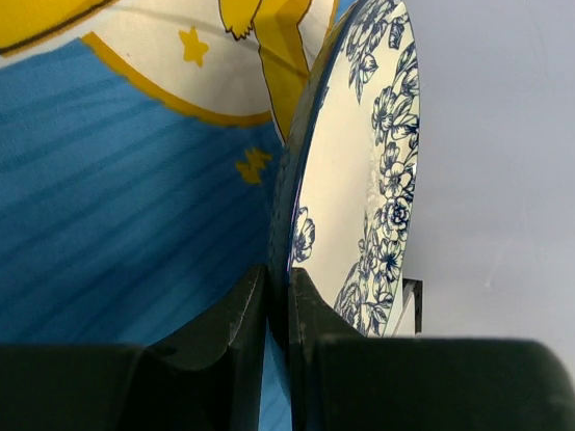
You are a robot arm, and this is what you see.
Input: How far from the camera would you say point (7, 203) is?
Output: 10.9 cm.
Input: Can the camera see the plate right now?
Output: Yep.
Input: How distant is point (191, 356) from point (158, 249)?
Output: 9.7 cm.
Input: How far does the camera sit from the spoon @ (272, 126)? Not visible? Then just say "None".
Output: None
